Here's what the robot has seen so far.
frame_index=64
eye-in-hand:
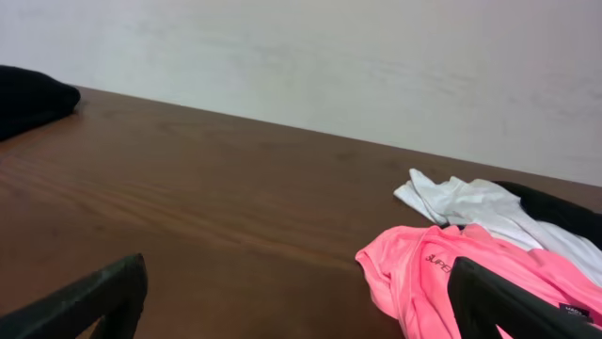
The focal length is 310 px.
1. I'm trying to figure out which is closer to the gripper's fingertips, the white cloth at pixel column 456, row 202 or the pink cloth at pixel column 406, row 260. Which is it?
The pink cloth.
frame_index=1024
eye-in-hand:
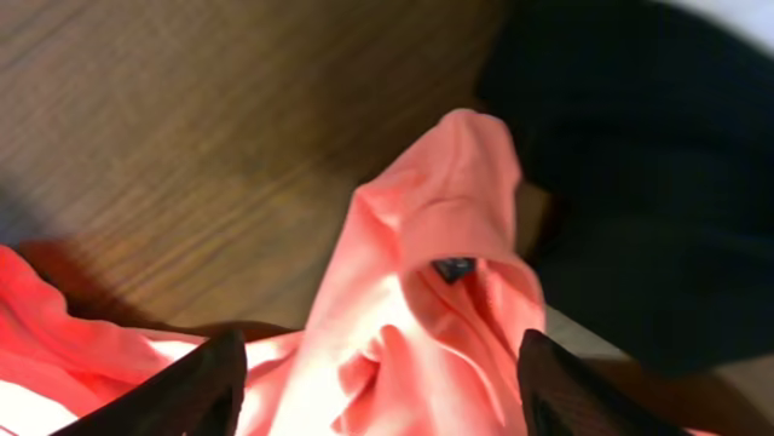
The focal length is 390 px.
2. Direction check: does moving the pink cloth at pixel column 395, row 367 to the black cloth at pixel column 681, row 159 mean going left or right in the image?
Right.
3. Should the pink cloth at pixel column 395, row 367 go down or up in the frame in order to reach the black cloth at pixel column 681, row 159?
Up.
